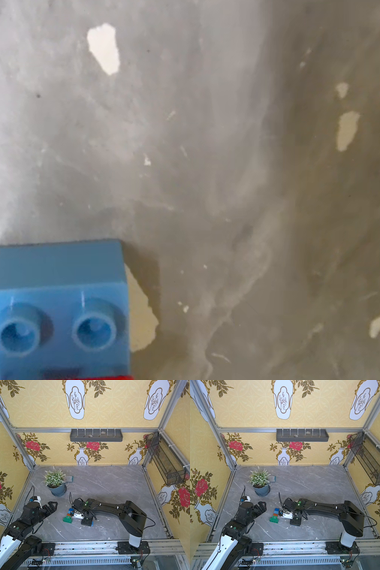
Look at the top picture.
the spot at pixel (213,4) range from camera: 4in
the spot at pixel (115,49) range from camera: 4in
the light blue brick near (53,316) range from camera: 4in
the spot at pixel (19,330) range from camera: 4in
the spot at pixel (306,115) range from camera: 5in
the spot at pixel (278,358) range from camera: 6in
